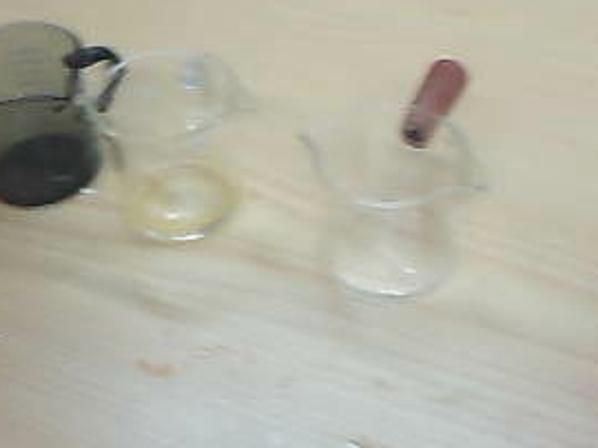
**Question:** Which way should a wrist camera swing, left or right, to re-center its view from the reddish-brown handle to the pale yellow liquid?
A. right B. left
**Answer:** B

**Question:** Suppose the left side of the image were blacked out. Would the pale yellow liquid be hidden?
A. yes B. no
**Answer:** A

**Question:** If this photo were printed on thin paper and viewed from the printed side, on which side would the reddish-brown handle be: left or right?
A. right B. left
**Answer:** A

